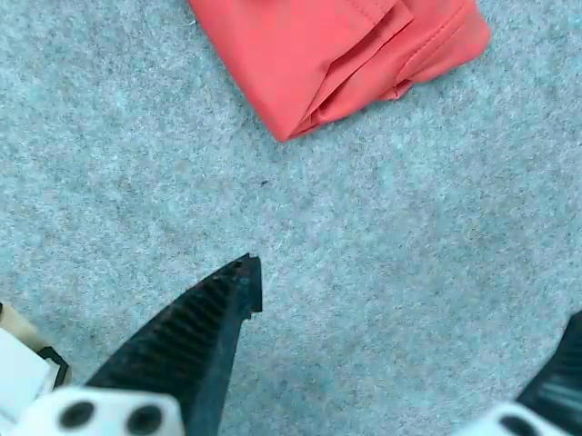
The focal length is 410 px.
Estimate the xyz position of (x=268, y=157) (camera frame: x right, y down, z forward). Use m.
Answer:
(-0.010, -0.032, 0.245)

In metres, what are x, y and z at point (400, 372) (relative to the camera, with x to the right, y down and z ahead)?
(0.086, 0.120, 0.310)

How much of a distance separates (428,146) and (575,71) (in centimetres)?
9.7

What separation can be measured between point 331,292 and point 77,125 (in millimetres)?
185

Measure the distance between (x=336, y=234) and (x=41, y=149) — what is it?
179 millimetres

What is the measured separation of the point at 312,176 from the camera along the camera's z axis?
0.825ft

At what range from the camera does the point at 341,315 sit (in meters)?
0.287

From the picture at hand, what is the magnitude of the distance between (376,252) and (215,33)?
16.4 cm

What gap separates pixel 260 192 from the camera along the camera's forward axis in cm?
25.1

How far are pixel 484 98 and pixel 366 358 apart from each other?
0.192 metres

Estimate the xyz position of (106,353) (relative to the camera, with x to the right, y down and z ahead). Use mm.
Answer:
(-119, 95, 277)

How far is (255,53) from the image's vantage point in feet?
0.669

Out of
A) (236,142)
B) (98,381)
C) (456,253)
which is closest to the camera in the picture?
(98,381)

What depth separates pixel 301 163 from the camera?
248mm

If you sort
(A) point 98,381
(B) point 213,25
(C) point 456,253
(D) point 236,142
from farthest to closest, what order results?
1. (C) point 456,253
2. (D) point 236,142
3. (B) point 213,25
4. (A) point 98,381

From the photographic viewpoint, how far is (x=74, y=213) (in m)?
0.243

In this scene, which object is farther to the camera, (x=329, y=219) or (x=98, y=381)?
(x=329, y=219)

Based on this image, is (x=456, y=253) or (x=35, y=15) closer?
(x=35, y=15)

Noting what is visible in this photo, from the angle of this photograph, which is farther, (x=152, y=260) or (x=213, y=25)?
(x=152, y=260)

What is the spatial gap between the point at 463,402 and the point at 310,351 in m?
0.136

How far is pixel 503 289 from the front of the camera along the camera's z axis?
0.965ft

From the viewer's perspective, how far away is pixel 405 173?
10.12 inches

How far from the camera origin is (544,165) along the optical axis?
0.265m
